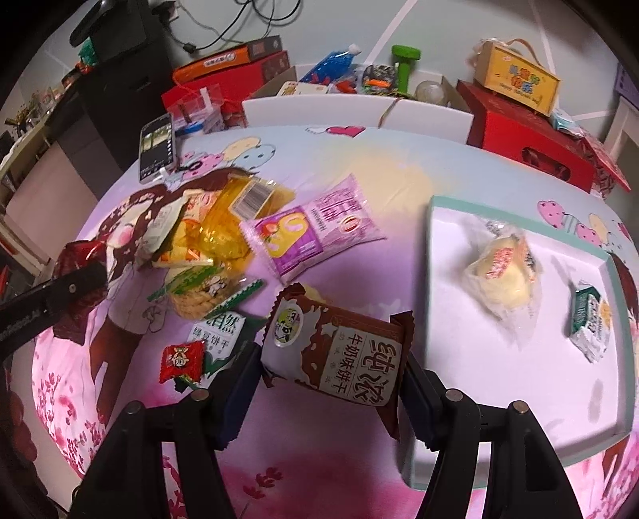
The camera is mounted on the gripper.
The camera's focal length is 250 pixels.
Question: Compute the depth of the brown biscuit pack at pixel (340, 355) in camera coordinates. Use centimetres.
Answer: 10.3

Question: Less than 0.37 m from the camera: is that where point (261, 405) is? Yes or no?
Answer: Yes

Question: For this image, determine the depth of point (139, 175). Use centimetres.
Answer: 30.7

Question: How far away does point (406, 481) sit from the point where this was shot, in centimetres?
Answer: 11.8

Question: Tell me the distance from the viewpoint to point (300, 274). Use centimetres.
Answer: 20.4

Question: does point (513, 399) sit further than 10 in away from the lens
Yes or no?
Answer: No

